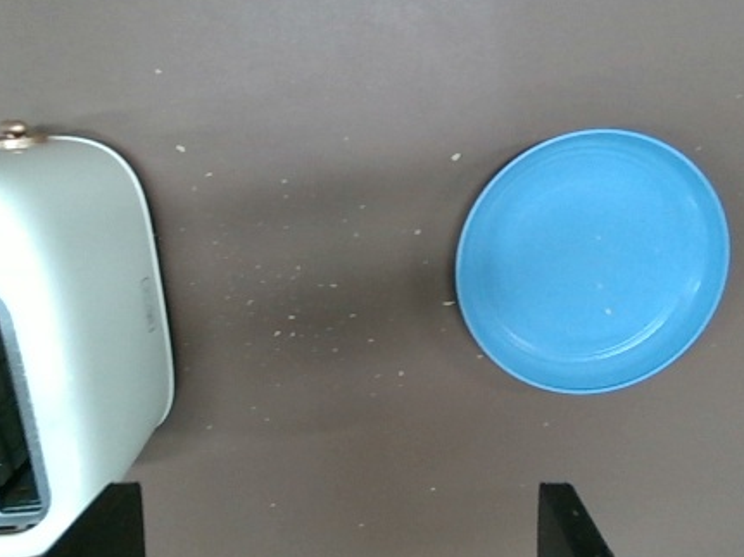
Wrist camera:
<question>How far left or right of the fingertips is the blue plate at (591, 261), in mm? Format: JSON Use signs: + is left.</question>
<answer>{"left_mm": -164}</answer>
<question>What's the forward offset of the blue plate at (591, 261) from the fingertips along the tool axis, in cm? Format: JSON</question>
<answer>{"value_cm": 33.8}</answer>
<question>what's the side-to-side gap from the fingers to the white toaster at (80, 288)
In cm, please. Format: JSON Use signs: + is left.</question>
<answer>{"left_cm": 16.1}</answer>
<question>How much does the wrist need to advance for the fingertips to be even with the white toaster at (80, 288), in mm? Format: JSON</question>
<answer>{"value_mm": 211}</answer>
